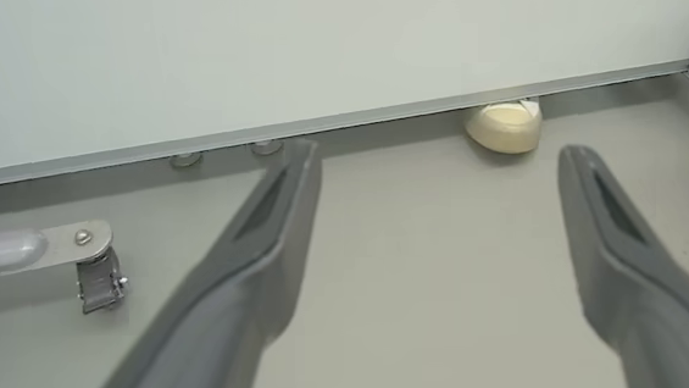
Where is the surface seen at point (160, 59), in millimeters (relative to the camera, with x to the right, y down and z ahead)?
(-175, -132, 593)

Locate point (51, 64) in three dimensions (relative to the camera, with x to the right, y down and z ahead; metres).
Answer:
(-0.268, -0.121, 0.576)

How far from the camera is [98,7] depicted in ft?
1.790

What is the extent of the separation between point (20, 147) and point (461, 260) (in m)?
0.459

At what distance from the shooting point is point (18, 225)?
27.65 inches

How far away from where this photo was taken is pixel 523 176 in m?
0.696

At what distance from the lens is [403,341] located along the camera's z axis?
0.565m

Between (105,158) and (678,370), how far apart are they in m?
0.669

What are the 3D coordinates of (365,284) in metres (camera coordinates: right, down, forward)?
(0.023, 0.090, 0.613)

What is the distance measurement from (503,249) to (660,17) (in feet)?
1.126

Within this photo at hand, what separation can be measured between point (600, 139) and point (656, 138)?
0.075 metres

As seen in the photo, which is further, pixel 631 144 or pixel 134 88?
pixel 631 144

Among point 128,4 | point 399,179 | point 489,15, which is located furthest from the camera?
point 399,179

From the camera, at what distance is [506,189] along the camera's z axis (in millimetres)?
684

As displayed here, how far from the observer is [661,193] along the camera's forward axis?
2.181ft

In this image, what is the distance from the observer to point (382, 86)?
65.9 centimetres

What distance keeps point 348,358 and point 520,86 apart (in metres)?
0.371

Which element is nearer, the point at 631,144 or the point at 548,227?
the point at 548,227

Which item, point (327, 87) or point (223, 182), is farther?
point (223, 182)

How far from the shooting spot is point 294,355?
566mm

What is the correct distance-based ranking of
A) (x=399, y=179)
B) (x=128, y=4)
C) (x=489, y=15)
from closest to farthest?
1. (x=128, y=4)
2. (x=489, y=15)
3. (x=399, y=179)

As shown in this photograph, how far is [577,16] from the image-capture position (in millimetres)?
638

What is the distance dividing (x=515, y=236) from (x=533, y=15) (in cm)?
24.5
